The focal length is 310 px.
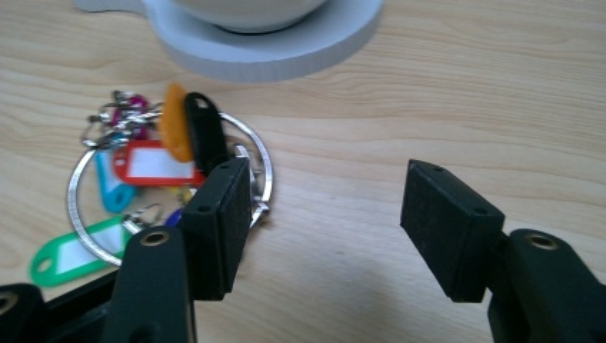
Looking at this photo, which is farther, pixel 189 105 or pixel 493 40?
pixel 493 40

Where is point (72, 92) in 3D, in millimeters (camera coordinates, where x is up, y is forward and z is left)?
(50, 197, 147)

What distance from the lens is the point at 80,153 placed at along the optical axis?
0.168 m

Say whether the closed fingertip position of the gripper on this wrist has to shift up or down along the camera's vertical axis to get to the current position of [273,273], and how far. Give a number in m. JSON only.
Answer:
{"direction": "down", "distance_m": 0.036}

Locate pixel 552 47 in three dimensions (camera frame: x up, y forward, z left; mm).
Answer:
(78, 196, -159)

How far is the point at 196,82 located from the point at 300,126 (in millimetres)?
77

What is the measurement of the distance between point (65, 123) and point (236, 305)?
0.152 m

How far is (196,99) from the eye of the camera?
5.84 inches

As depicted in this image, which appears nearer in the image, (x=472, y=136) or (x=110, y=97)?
(x=472, y=136)

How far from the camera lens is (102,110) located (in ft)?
0.595

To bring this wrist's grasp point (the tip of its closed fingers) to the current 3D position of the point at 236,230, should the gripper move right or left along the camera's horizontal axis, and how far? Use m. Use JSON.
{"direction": "left", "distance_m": 0.027}

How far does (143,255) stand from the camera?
6.1 centimetres

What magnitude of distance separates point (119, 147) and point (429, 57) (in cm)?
18.5

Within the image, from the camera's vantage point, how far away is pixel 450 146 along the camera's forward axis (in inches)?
6.22

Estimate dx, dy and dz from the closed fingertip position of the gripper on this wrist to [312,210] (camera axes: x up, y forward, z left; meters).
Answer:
(-0.012, 0.030, 0.004)

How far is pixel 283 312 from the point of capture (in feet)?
0.391

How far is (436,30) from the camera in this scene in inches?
8.33

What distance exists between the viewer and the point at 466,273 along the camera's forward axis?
0.073m

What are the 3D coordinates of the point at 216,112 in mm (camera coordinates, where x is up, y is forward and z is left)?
(29, 151, 42)

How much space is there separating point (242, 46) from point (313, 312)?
0.155m

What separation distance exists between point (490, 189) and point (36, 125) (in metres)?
0.250

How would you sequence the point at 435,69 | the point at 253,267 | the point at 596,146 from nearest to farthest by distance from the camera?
the point at 253,267 < the point at 596,146 < the point at 435,69

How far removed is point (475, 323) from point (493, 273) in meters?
0.060

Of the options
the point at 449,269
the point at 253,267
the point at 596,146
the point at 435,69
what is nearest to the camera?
the point at 449,269

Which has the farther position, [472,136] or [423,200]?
[472,136]

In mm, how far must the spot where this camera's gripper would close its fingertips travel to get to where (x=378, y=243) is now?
39

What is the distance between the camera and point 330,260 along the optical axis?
0.424 ft
